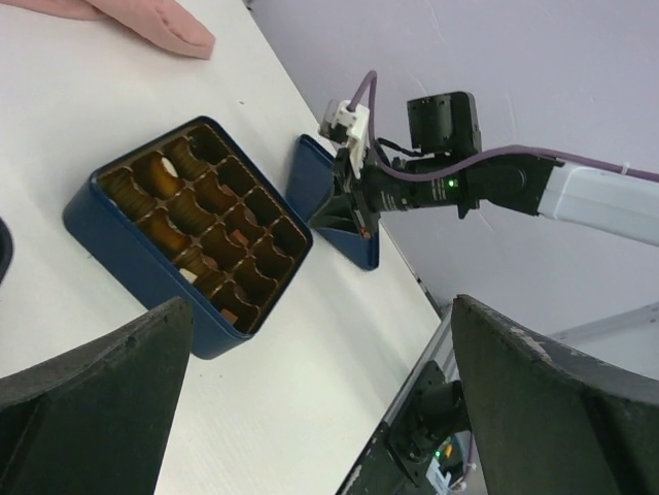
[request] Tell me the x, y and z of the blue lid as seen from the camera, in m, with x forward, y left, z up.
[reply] 0.638, 0.025, 0.090
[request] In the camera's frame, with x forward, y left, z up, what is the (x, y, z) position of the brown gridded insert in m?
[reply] 0.410, 0.131, 0.056
